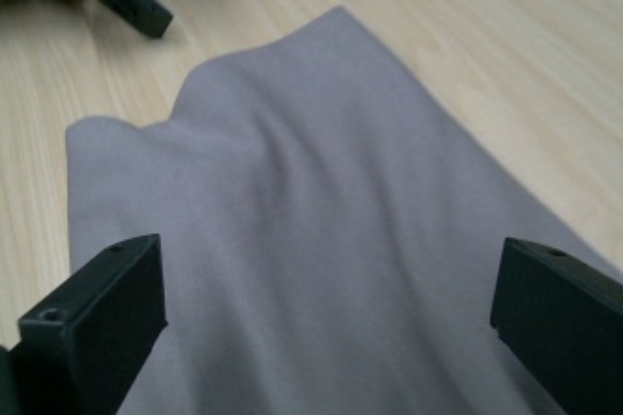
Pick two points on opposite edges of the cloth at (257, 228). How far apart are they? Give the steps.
Real size ≈ 19.2 cm
Edges: (70, 228), (569, 228)
Size in the image = 569 − 70 = 499 px
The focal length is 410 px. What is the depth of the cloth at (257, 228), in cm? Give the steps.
Distance from the camera = focal length × real size / size in the image = 410 × 19.2 / 499 = 15.8 cm
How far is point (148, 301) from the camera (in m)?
0.085
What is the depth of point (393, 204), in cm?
16.0
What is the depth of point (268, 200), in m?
0.149
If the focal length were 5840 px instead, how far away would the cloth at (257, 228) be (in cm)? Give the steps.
Distance from the camera = focal length × real size / size in the image = 5840 × 19.2 / 499 = 224.7 cm
